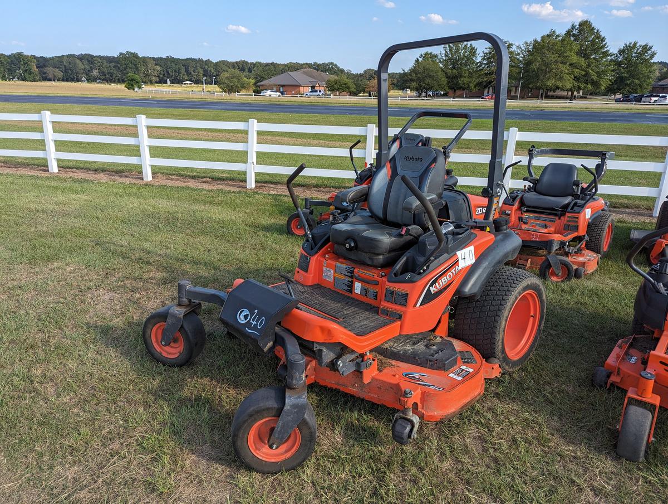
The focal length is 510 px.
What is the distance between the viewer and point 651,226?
805cm

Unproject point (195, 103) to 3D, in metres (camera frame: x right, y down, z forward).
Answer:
(-11.00, -11.75, 40.41)

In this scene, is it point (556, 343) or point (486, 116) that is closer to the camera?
point (556, 343)

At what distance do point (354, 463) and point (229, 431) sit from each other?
0.81 meters

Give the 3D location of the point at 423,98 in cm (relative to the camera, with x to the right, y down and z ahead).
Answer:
(1022, -1737, 5775)

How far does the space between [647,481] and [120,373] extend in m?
3.44

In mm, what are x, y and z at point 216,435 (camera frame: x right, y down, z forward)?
(-716, 1116, 3092)

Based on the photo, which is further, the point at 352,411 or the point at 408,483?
the point at 352,411

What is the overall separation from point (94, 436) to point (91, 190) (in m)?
7.89

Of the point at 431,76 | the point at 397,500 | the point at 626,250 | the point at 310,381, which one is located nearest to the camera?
the point at 397,500

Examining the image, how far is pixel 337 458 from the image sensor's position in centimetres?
293

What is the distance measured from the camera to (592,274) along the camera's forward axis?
19.4 feet

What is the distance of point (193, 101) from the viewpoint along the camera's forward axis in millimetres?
44125

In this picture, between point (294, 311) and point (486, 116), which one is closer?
point (294, 311)

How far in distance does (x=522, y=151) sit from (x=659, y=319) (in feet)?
45.4

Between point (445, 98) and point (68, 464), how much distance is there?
65.8m

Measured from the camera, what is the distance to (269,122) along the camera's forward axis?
2530cm

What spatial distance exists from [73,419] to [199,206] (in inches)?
238

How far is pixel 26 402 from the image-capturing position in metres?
3.38

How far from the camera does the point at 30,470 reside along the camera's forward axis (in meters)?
2.81

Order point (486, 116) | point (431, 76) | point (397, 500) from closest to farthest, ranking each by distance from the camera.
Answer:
1. point (397, 500)
2. point (486, 116)
3. point (431, 76)

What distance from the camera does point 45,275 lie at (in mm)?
5539

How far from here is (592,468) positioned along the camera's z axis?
2873mm
